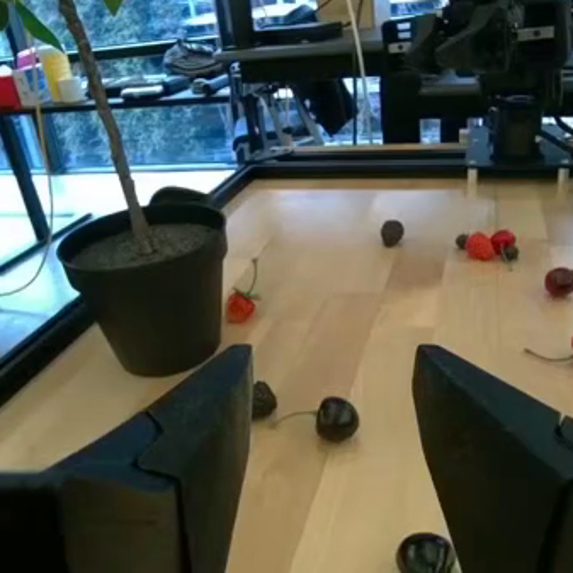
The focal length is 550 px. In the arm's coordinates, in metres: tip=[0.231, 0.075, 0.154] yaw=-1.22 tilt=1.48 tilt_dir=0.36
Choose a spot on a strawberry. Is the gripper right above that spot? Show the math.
Strawberry: pixel (480, 249)
Spot straight below the gripper: below the image
Error right in the image ≈ 0.153 m
Error up in the image ≈ 0.375 m
Image right, in the arm's axes = (cos(yaw), sin(yaw)) = (cos(-1.22), sin(-1.22)) = (0.344, -0.939)
Image up, in the arm's axes = (-sin(yaw), cos(yaw)) = (0.939, 0.344)
Move = error right · image right + error up · image up = 0.153 · (0.344, -0.939) + 0.375 · (0.939, 0.344) = (0.405, -0.015) m
Goal = tip + move = (0.231, 0.075) + (0.405, -0.015) = (0.636, 0.060) m
Distance to move = √(0.405² + (-0.015)²) = 0.405 m
Lined up (within 0.02 m)? 0.405 ≥ 0.02, so no
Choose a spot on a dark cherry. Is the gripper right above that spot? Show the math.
Dark cherry: pixel (337, 414)
Spot straight below the gripper: below the image
Error right in the image ≈ 0.005 m
Error up in the image ≈ 0.161 m
Image right, in the arm's axes = (cos(yaw), sin(yaw)) = (cos(-1.22), sin(-1.22)) = (0.344, -0.939)
Image up, in the arm's axes = (-sin(yaw), cos(yaw)) = (0.939, 0.344)
Move = error right · image right + error up · image up = 0.005 · (0.344, -0.939) + 0.161 · (0.939, 0.344) = (0.153, 0.051) m
Goal = tip + move = (0.231, 0.075) + (0.153, 0.051) = (0.384, 0.126) m
Distance to move = √(0.153² + 0.051²) = 0.161 m
Lined up (within 0.02 m)? 0.161 ≥ 0.02, so no
